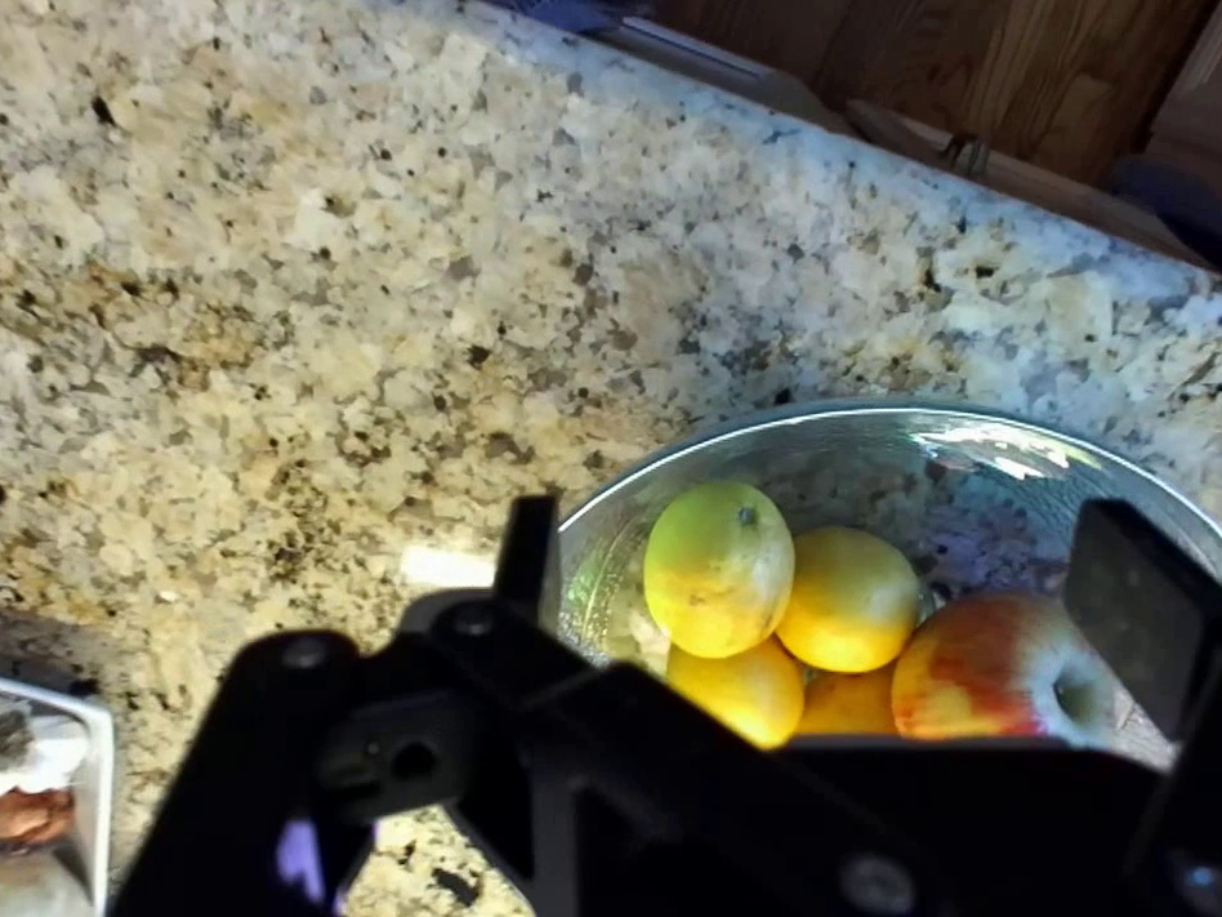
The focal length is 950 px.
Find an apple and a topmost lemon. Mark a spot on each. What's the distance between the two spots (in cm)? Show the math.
Apple: at (1002, 673), depth ~ 33.7 cm
Topmost lemon: at (721, 541), depth ~ 33.6 cm
Offset across the image ~ 11.1 cm
Depth offset = 33.7 - 33.6 = 0.1 cm
Total distance = sqrt(offset across the image**2 + depth offset**2) = sqrt(11.1**2 + 0.1**2) = 11.1 cm
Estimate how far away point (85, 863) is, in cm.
50.6
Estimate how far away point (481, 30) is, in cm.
34.1
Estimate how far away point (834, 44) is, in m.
1.279
